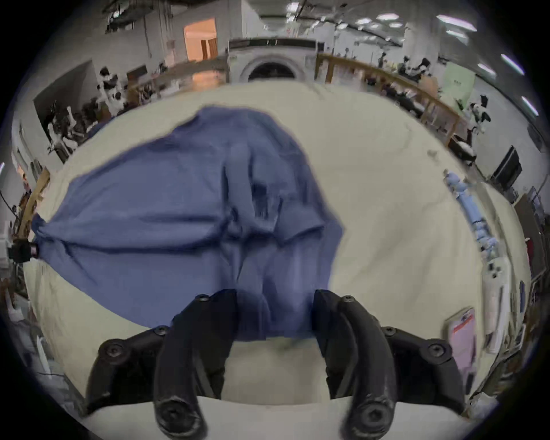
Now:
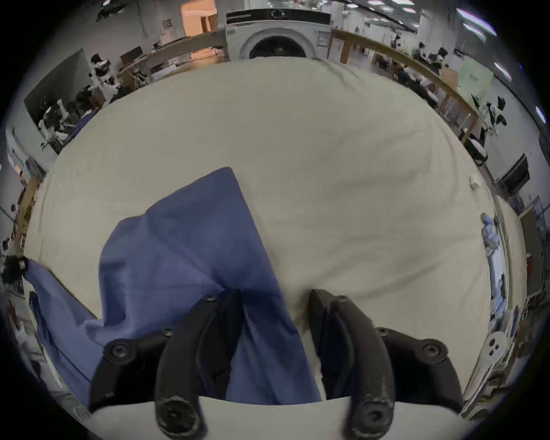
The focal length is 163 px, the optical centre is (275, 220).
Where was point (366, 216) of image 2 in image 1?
[322, 149]
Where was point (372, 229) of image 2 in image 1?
[326, 154]
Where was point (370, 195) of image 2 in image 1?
[325, 141]
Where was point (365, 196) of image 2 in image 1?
[322, 141]
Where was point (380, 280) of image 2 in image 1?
[334, 176]
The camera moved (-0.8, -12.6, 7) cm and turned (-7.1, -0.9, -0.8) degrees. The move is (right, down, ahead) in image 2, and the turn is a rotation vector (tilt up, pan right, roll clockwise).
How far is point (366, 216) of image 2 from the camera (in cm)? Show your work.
Same point in image 1: (322, 149)
Lens distortion: too large to triangulate
Estimated depth ~ 13.2 cm
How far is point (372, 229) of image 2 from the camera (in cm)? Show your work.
Same point in image 1: (326, 154)
Lens distortion: too large to triangulate
Estimated depth ~ 12.7 cm
